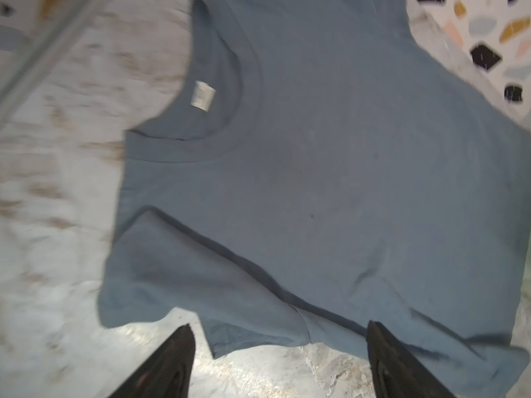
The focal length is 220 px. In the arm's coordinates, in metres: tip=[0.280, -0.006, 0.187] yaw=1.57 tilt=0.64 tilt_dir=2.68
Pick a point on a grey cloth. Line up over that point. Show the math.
Grey cloth: pixel (322, 206)
Where the gripper would land: (231, 271)
Error right in the picture ≈ 0.116 m
Error up in the picture ≈ 0.073 m
Picture right, in the arm's axes = (cos(yaw), sin(yaw)) = (cos(1.57), sin(1.57)) = (0.001, 1.000)
Picture up, in the arm's axes = (-sin(yaw), cos(yaw)) = (-1.000, 0.001)
Move = error right × picture right + error up × picture up = 0.116 × (0.001, 1.000) + 0.073 × (-1.000, 0.001) = (-0.073, 0.116) m
Target = tip + move = (0.280, -0.006) + (-0.073, 0.116) = (0.207, 0.110) m
Length of the move = √((-0.073)² + 0.116²) = 0.137 m
Already lined up (within 0.02 m)? 0.137 ≥ 0.02, so no
